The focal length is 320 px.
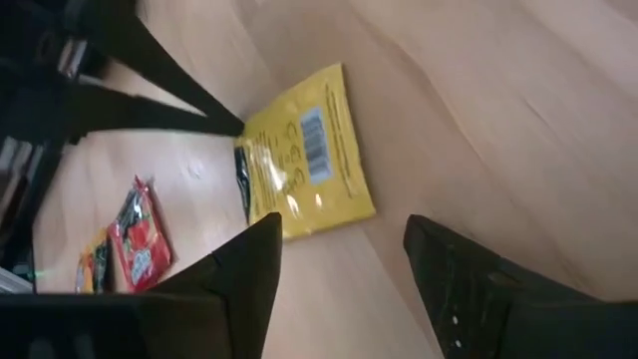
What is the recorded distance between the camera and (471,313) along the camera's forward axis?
0.071 metres

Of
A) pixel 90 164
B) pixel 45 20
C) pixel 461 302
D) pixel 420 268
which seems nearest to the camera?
pixel 461 302

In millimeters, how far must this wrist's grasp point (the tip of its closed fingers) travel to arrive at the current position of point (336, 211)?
18

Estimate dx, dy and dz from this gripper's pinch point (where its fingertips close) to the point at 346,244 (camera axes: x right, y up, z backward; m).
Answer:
(0.000, -0.007, -0.016)

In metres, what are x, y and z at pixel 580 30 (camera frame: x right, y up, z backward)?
(0.068, 0.038, -0.083)

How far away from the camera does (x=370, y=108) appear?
122 millimetres

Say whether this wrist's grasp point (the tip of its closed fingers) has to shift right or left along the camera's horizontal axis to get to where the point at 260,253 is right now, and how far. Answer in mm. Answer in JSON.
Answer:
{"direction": "left", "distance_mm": 25}

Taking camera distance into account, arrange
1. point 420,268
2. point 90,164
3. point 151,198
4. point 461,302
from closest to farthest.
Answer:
point 461,302
point 420,268
point 151,198
point 90,164

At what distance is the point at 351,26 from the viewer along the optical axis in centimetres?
13.0

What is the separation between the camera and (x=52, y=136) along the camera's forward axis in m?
0.124

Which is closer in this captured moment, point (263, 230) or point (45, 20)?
point (263, 230)

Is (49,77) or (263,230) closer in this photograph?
(263,230)

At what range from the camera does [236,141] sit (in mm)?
169

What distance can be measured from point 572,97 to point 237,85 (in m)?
0.146

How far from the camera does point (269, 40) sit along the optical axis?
0.527 feet

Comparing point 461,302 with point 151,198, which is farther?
point 151,198

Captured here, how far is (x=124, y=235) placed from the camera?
0.247 metres

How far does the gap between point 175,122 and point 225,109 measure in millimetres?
25

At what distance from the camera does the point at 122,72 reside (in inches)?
11.12

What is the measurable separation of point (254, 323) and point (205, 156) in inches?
5.23

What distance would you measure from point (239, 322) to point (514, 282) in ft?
0.186

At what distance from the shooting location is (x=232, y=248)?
78 millimetres

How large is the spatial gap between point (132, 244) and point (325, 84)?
0.191m

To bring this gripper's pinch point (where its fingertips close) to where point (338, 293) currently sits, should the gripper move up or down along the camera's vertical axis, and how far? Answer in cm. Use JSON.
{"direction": "down", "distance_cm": 2.7}

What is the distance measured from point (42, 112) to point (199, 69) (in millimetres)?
95

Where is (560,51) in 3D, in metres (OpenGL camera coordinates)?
(0.065, 0.034, -0.086)

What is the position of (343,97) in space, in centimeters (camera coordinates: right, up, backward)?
(1.0, 3.2, -12.8)
